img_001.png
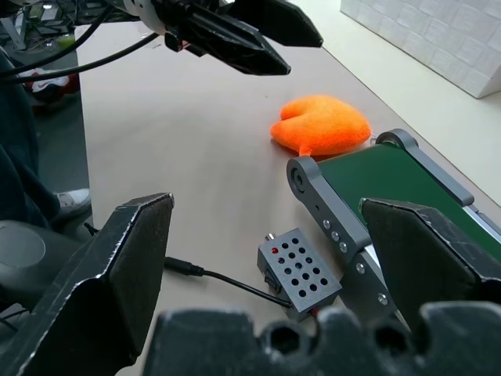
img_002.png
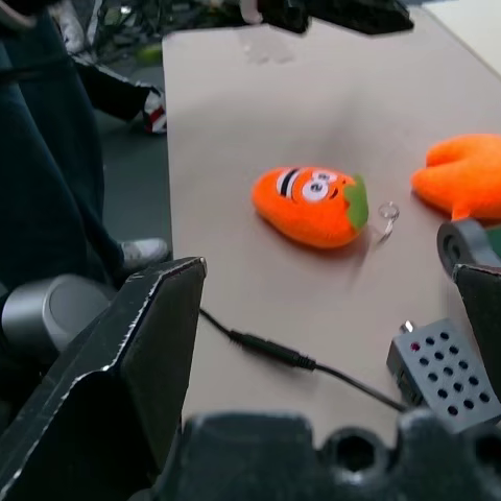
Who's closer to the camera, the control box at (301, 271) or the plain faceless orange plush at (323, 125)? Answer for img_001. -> control box
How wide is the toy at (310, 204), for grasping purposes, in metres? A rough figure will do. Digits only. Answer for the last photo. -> 0.06
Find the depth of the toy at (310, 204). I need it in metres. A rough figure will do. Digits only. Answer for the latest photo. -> 0.29
